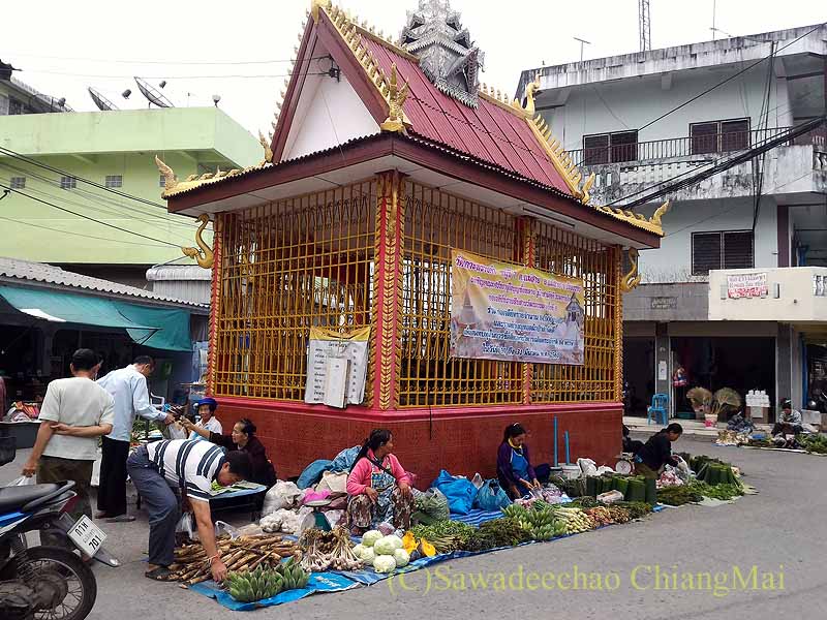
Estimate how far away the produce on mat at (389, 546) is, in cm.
594.5
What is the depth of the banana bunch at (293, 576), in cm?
525.0
